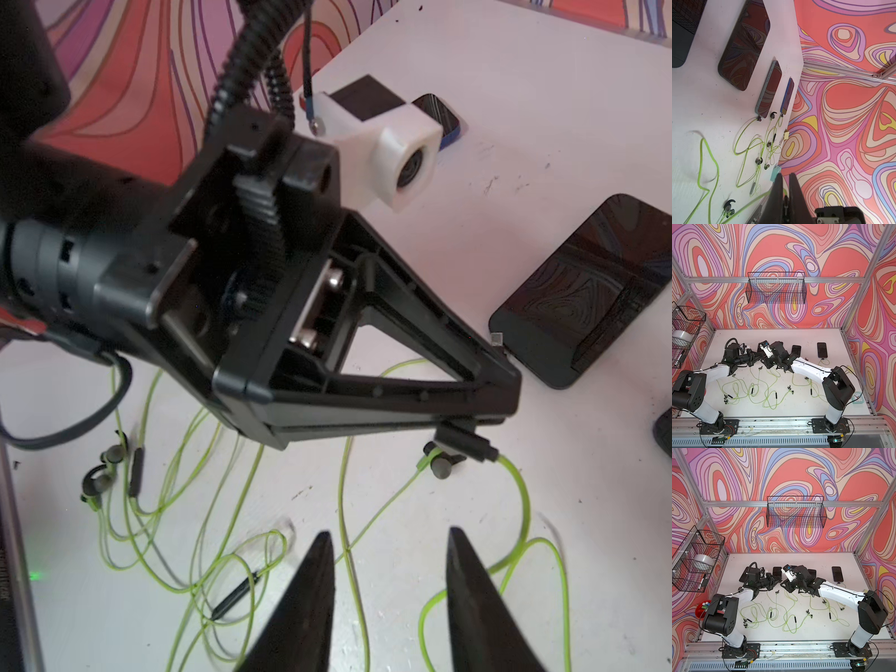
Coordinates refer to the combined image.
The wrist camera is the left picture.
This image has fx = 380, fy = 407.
Which is nearer the fingertip pads, the earbud near (439, 468) or the phone near (593, 292)?
the earbud
